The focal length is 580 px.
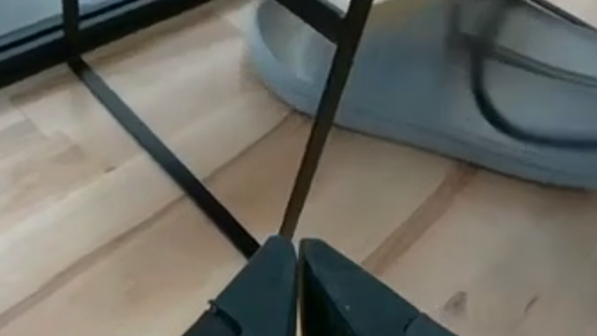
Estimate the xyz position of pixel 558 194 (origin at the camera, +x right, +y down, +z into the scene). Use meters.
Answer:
(0.162, 0.017, 0.382)

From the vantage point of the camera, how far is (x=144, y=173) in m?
0.321

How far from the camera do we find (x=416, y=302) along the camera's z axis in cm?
30.3

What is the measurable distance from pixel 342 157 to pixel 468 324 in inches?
4.81

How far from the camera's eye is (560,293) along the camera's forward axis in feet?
1.071

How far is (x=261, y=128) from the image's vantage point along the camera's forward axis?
1.200 ft

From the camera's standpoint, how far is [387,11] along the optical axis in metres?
0.210

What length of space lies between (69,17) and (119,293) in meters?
0.185

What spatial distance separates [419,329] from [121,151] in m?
0.284

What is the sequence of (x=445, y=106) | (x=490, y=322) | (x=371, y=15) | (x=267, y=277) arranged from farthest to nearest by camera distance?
(x=445, y=106), (x=490, y=322), (x=371, y=15), (x=267, y=277)

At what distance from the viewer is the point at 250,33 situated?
0.411m

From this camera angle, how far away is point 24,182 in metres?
0.299

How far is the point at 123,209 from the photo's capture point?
0.301 metres

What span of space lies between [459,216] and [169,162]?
17.1cm

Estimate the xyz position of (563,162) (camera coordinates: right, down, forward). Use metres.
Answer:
(0.160, -0.003, 0.369)

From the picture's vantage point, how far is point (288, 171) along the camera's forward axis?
0.347m

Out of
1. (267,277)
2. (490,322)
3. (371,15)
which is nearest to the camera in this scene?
(267,277)

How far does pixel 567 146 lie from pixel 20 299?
32.6 centimetres

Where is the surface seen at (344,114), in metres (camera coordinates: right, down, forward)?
(0.028, -0.034, 0.372)

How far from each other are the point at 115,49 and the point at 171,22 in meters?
0.053

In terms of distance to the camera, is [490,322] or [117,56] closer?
[490,322]

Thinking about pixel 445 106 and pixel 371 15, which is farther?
pixel 445 106

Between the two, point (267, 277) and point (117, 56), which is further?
point (117, 56)
